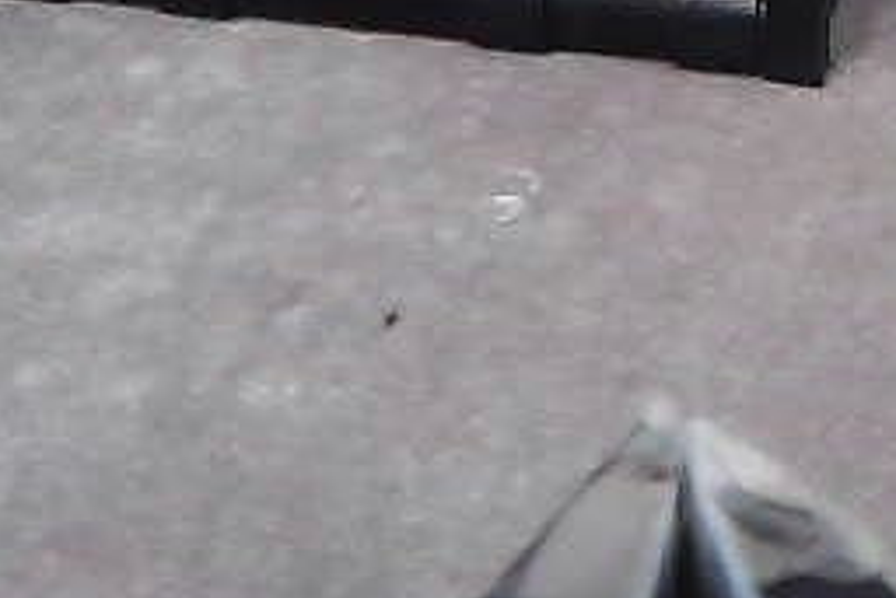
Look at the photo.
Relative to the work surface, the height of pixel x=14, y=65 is 0.0 cm.
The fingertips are 12.4 cm off the work surface.
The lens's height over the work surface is 21.9 cm.
